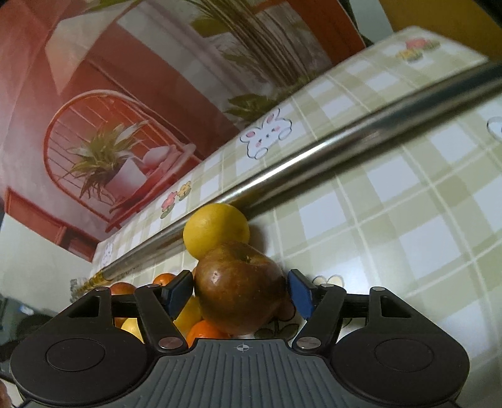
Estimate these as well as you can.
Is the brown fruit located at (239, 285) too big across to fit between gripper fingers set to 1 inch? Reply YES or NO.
YES
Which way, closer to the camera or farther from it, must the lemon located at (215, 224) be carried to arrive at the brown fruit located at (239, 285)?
closer
